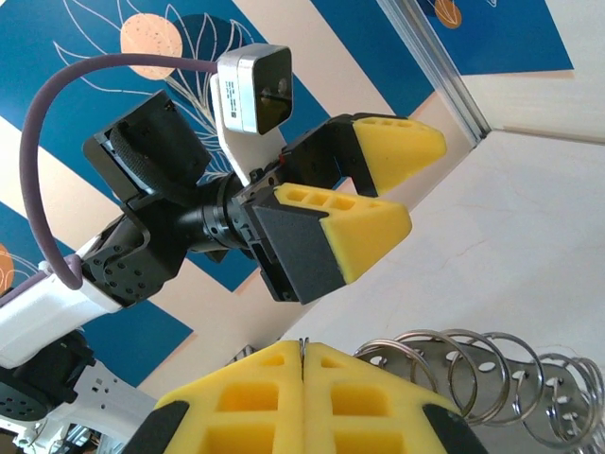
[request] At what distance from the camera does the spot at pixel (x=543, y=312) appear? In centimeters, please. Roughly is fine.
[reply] Somewhere near 47 cm.
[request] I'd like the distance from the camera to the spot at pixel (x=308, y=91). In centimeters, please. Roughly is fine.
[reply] Depth: 72 cm.
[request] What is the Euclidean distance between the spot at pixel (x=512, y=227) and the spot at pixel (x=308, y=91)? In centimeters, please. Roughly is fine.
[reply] I get 44 cm.
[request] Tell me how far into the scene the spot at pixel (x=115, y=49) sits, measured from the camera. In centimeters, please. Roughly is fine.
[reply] Somewhere near 62 cm.
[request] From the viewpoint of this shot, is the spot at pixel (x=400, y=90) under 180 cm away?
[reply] yes
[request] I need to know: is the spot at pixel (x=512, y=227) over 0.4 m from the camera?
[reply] yes
